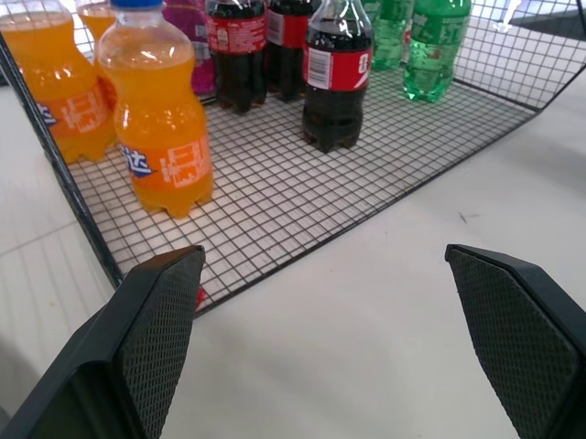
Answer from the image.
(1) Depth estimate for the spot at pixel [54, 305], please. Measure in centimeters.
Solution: That's 22.1 centimeters.
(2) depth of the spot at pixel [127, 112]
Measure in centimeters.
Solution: It's roughly 23.1 centimeters from the lens.
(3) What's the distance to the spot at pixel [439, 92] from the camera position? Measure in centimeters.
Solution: About 43.7 centimeters from the camera.
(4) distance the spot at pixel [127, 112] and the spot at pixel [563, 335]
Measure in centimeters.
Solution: Looks like 24.7 centimeters.
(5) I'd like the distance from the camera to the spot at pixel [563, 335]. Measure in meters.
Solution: 0.060 meters.
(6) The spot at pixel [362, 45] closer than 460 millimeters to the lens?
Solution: Yes
